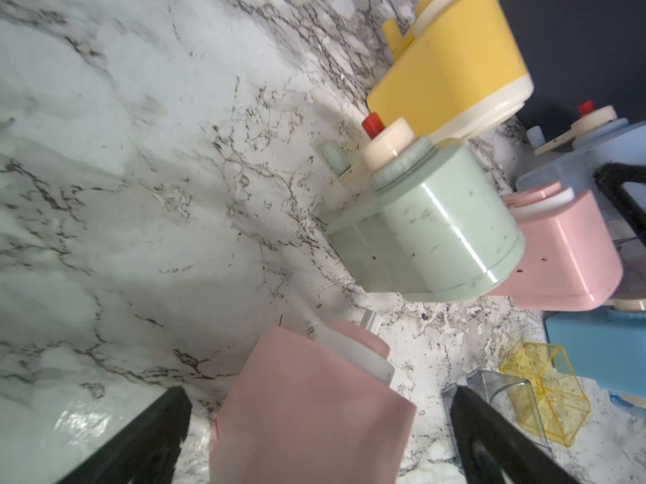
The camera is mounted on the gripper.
offset fingertips→the pale green sharpener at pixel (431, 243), gripper frame, all three axes
Use centimeters. Tell me briefly.
Answer:
Roughly 4.7 centimetres right, 4.0 centimetres up and 3.6 centimetres forward.
